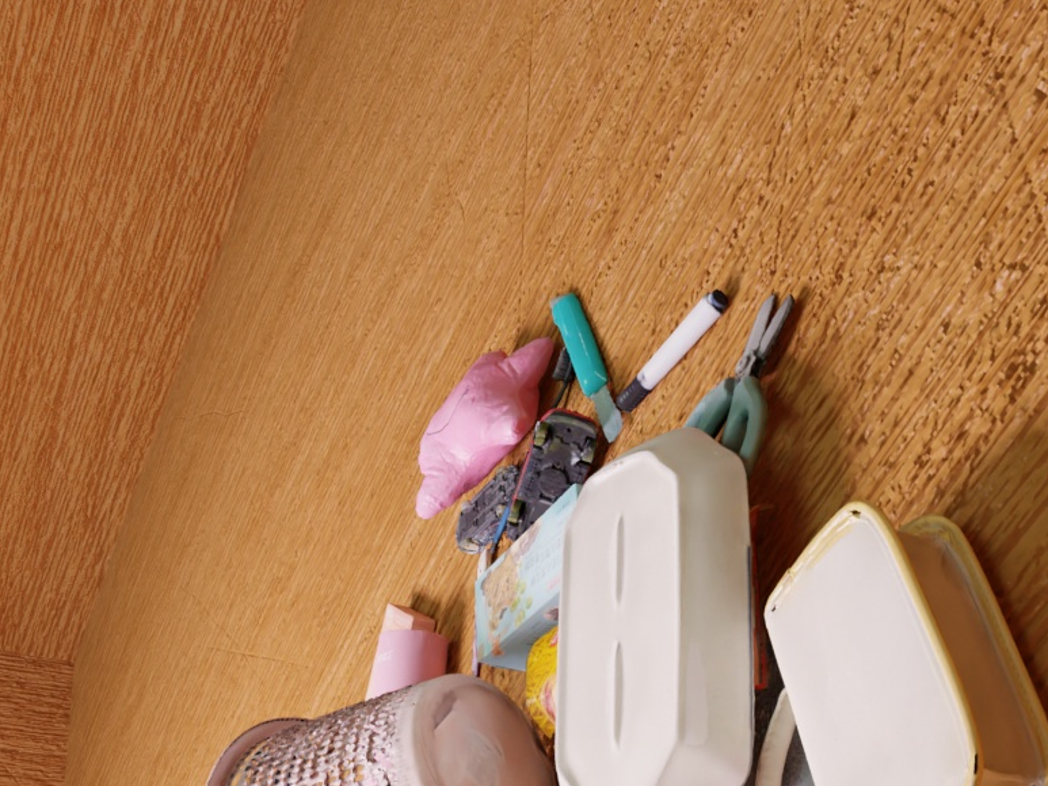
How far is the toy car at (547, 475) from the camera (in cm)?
98.9
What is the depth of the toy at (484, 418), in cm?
112.1
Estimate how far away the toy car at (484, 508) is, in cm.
110.2
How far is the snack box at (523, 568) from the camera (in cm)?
95.2
